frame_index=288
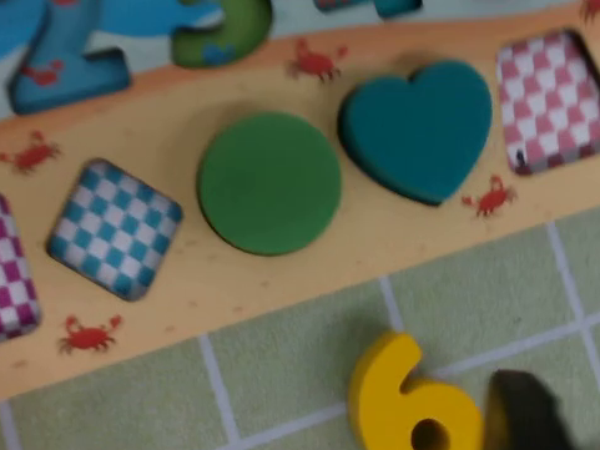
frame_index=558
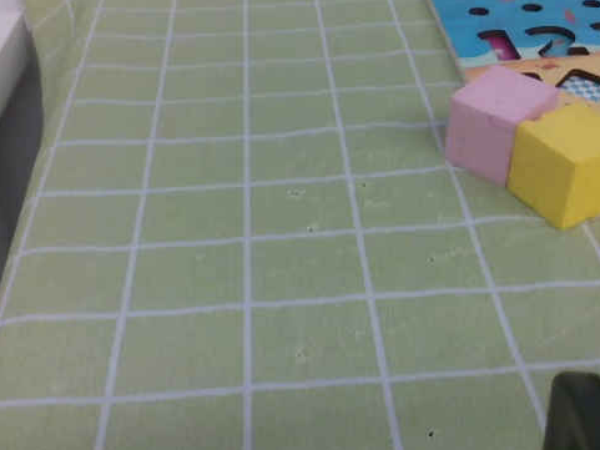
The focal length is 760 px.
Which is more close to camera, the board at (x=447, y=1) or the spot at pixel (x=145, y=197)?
The spot at pixel (x=145, y=197) is closer to the camera.
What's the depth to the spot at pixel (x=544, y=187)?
Its depth is about 12.9 inches.
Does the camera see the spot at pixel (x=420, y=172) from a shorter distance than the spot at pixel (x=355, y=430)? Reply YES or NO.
NO
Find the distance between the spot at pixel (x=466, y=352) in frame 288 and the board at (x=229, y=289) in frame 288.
approx 2.6 inches
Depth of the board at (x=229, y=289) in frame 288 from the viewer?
I'd estimate 7.2 inches.
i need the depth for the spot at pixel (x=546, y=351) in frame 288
The depth is 8.1 inches.
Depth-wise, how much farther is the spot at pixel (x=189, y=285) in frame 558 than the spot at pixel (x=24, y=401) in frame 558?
Around 1.7 inches deeper.
